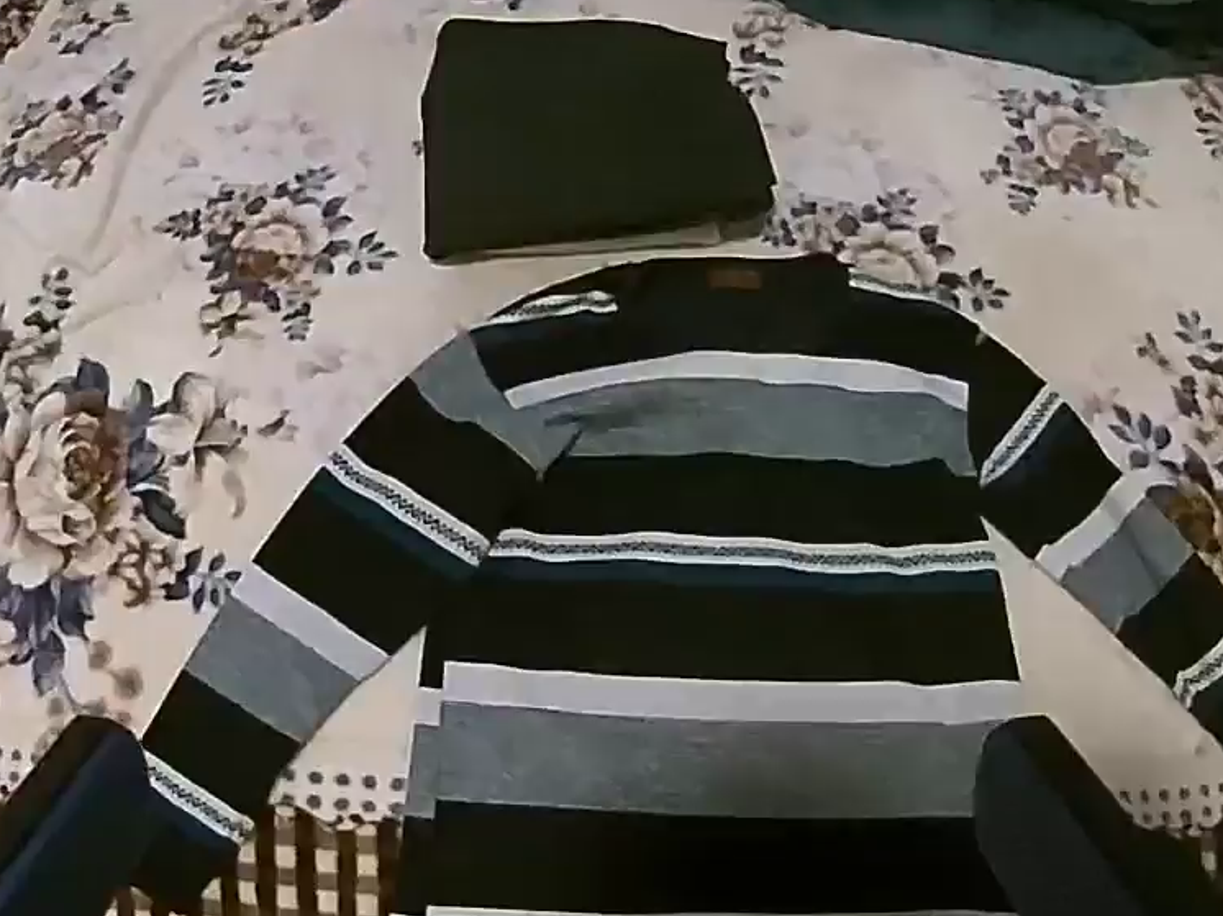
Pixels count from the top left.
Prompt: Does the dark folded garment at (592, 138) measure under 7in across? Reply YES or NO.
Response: NO

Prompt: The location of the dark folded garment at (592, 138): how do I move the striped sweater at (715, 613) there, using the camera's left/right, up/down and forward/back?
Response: 3.3in to the left, 15.1in up and 5.1in forward

